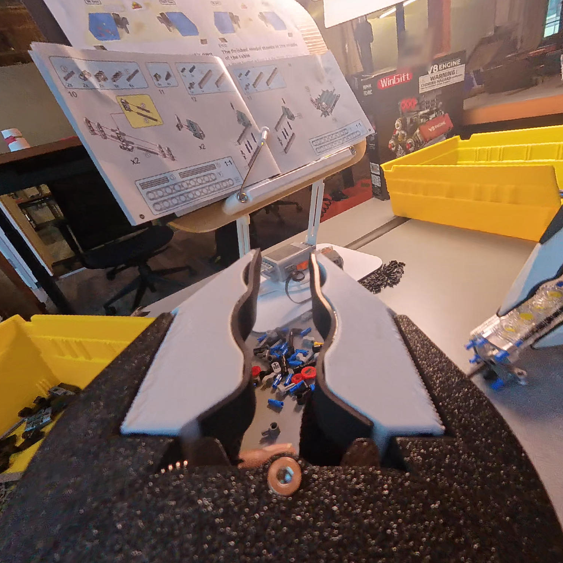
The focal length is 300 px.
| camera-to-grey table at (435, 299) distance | 34.4 cm |
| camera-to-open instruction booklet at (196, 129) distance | 28.5 cm |
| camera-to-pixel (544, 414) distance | 20.5 cm |
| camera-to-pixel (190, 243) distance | 324.8 cm |
